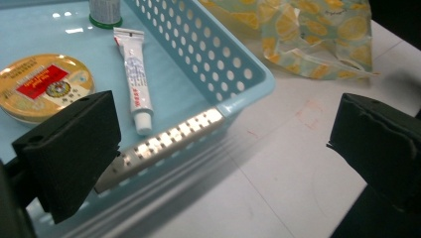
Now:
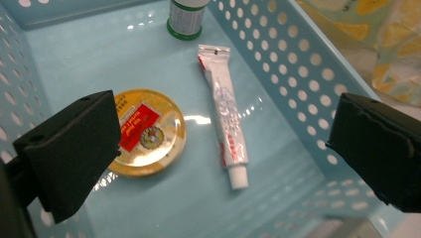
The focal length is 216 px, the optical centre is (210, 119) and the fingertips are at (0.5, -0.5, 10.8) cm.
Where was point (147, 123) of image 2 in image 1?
[55, 78]
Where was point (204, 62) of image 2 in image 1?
[118, 41]
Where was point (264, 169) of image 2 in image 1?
[170, 122]
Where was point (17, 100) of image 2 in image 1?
out of view
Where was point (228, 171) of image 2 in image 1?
[133, 117]
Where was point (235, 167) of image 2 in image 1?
[139, 112]
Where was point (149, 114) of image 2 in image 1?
[58, 72]
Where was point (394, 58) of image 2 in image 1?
[276, 34]
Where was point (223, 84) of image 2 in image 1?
[134, 55]
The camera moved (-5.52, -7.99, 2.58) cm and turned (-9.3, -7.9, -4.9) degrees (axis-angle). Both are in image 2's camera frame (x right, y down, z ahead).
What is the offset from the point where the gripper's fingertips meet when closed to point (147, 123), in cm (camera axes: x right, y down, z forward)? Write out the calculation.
Match in image 1: (55, 78)
Lens distortion: small
With the camera's turn undone = (55, 78) rotated by (9.3, 7.9, 4.9) degrees = (96, 34)
Disparity in y = 34 - 123 = -89 px
Pixels from centre = 34 - 119 = -85 px
Depth = (focal length * move down - pixels from centre * move ahead) / disparity = (216 * (-7.99) - (-85) * 2.58) / (-89) = (-1725.84 - (-219.3)) / (-89) = -1506.54 / (-89) = 16.9 cm
Right of the camera = (x - centre x) * depth / focal length = (147 - 210) * 16.9 / 216 = -4.9 cm
Down from the camera = (y - centre y) * depth / focal length = (123 - 119) * 16.9 / 216 = 0.3 cm
Offset = (right, down, depth) - fingertips = (-4.9, 0.3, 16.9) - (0.5, -0.5, 10.8) = (-5.4, 0.8, 6.1) cm
Is that point where the fingertips would close? no
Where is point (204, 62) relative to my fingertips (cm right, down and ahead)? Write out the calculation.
Match in image 1: (118, 41)
Lens distortion: small
With the camera's turn undone = (118, 41) rotated by (9.3, 7.9, 4.9) degrees = (154, -3)
Disparity in y = -3 - 62 = -65 px
Pixels from centre = -3 - 119 = -122 px
Depth = (focal length * move down - pixels from centre * move ahead) / disparity = (216 * (-7.99) - (-122) * 2.58) / (-65) = (-1725.84 - (-314.76)) / (-65) = -1411.08 / (-65) = 21.7 cm
Right of the camera = (x - centre x) * depth / focal length = (204 - 210) * 21.7 / 216 = -0.6 cm
Down from the camera = (y - centre y) * depth / focal length = (62 - 119) * 21.7 / 216 = -5.7 cm
Offset = (right, down, depth) - fingertips = (-0.6, -5.7, 21.7) - (0.5, -0.5, 10.8) = (-1.1, -5.2, 10.9) cm
Is that point where the fingertips would close? no
